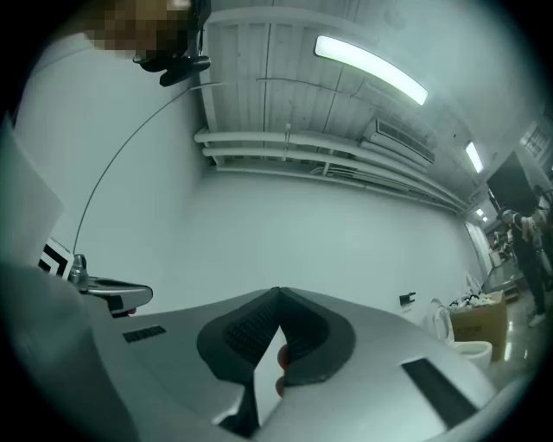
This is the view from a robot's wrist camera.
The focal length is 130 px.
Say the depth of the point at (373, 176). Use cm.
158.1
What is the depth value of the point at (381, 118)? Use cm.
113.3
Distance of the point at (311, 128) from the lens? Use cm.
143.1
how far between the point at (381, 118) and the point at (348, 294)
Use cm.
208.1
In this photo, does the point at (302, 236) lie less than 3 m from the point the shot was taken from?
Yes.
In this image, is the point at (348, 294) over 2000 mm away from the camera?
No.
